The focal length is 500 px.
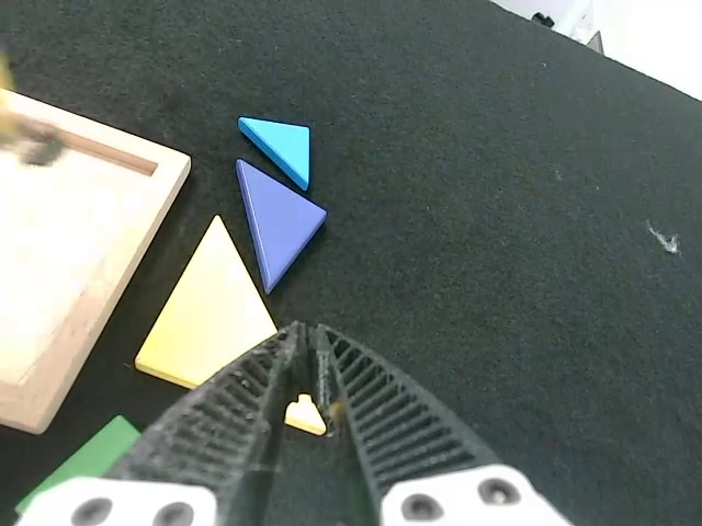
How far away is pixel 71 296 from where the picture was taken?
178 mm

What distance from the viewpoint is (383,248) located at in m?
0.223

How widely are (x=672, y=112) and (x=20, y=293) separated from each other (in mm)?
393

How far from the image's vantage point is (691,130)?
0.336m

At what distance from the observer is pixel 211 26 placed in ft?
0.875

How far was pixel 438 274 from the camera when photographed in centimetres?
22.4

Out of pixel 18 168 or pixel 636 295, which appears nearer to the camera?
pixel 18 168

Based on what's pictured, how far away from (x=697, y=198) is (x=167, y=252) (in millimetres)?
302

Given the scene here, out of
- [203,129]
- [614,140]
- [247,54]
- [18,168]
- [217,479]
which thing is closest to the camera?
[217,479]

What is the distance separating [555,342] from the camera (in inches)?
8.75

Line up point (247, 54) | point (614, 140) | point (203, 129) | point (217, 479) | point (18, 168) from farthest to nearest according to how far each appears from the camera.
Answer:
point (614, 140) → point (247, 54) → point (203, 129) → point (18, 168) → point (217, 479)

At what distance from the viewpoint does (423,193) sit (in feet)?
0.808

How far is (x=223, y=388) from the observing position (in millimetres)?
102

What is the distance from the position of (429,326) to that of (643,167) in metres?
0.191

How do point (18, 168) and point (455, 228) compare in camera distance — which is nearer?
point (18, 168)

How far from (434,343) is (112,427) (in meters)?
0.122

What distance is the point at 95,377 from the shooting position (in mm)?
168

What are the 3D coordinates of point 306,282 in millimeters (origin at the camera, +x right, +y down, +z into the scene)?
(-16, 11, 205)

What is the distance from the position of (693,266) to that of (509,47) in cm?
17.5

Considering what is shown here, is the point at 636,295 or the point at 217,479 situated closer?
the point at 217,479

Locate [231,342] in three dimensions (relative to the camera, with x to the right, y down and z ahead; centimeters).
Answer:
(-4.1, 3.2, 18.3)

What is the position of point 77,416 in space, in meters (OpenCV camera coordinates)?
(-0.086, 0.052, 0.160)

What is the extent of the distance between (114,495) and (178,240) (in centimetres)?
13.6
